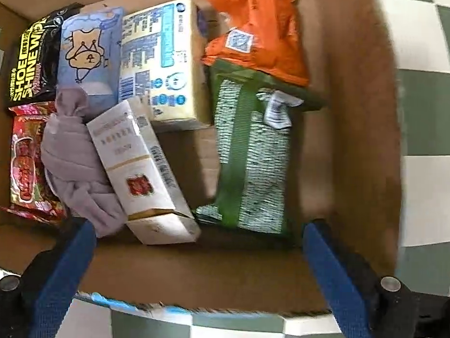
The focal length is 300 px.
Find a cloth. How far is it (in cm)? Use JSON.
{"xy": [80, 161], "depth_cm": 21.7}
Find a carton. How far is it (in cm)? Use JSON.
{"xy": [148, 175], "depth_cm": 19.9}
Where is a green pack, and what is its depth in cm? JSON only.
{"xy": [249, 161], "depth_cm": 17.4}
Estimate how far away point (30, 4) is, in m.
0.267
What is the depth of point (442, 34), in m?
0.198
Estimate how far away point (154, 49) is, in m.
0.204
